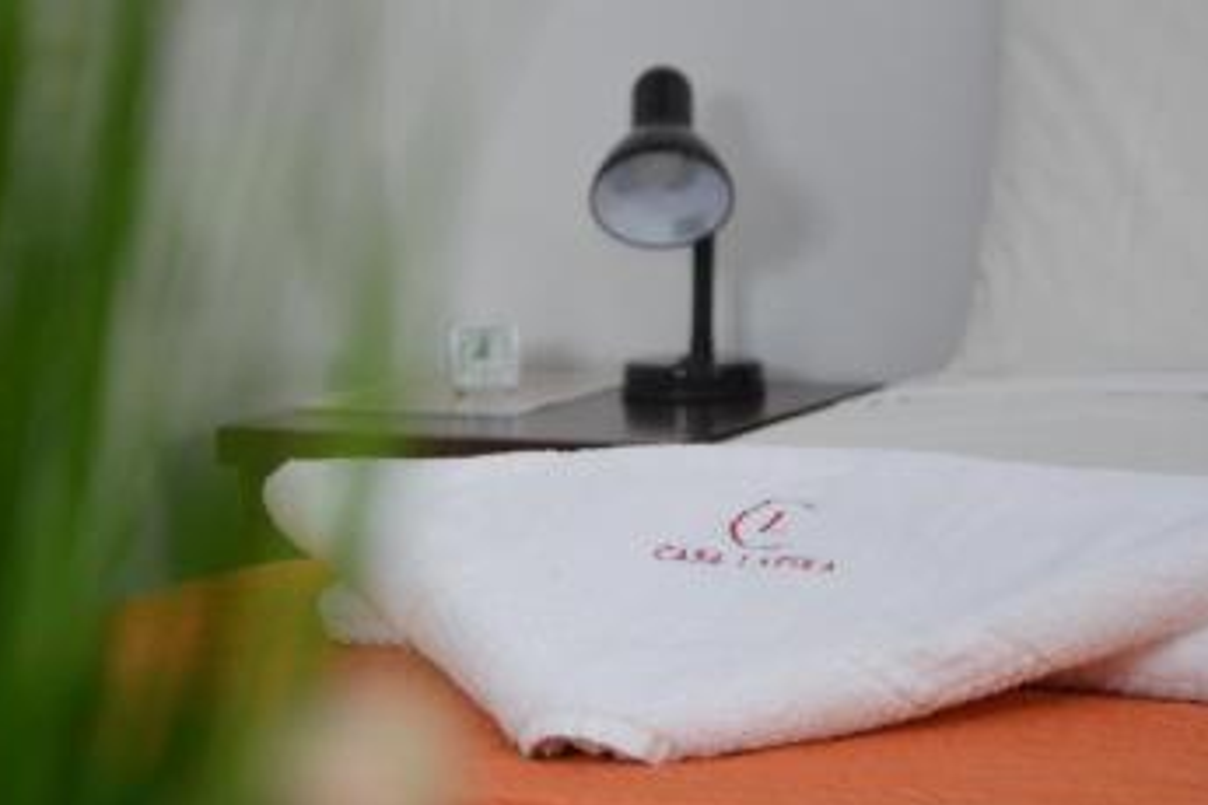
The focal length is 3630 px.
> What's the distance to the lamp arm from the camera position? I need it in metres. Round it. Just the number.
3.6
> Figure out the length of the black desk lamp. I need it in metres. Round it. Just the number.
0.3
> Guess the length of the bedside table. I need it in metres. Round it. Just the number.
0.6
> would the black desk lamp be more than 0.05 metres across
Yes or no?
yes
